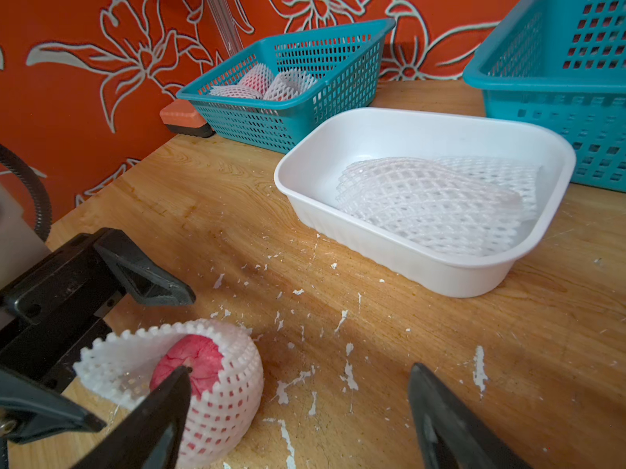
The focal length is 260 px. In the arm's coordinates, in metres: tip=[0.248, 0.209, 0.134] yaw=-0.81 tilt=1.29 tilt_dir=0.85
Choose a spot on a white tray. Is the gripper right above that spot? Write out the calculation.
White tray: at (370, 132)
Where the gripper would land: (352, 446)
Offset right in the image ≈ 0.070 m
Offset up in the image ≈ 0.307 m
Image right, in the arm's axes = (cos(yaw), sin(yaw)) = (cos(-0.81), sin(-0.81)) = (0.689, -0.724)
Image up, in the arm's axes = (-sin(yaw), cos(yaw)) = (0.724, 0.689)
Move = offset right × image right + offset up × image up = 0.070 × (0.689, -0.724) + 0.307 × (0.724, 0.689) = (0.270, 0.161) m
Goal = tip + move = (0.248, 0.209) + (0.270, 0.161) = (0.518, 0.370) m
Length of the move = √(0.270² + 0.161²) = 0.314 m
Lined up (within 0.02 m)? 0.314 ≥ 0.02, so no
